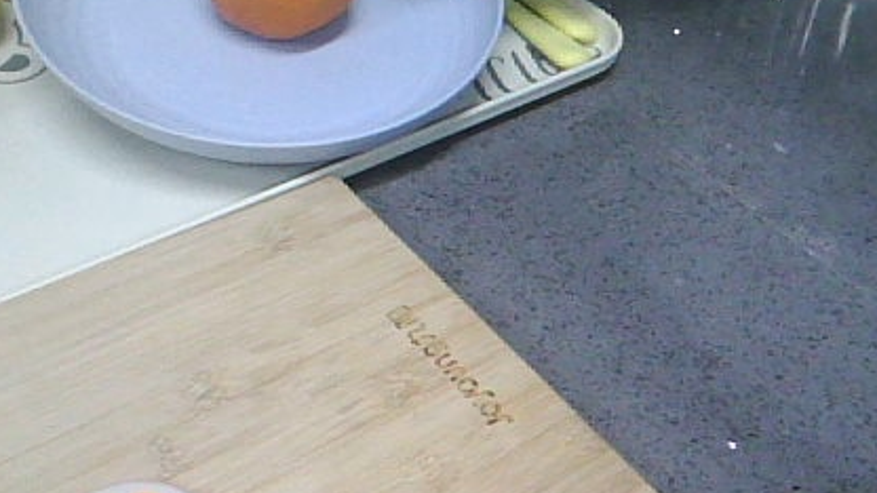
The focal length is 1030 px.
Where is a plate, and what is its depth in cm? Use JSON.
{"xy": [117, 13], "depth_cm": 54.8}
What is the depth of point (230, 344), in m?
0.385
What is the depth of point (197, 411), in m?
0.364
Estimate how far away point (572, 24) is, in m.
0.554
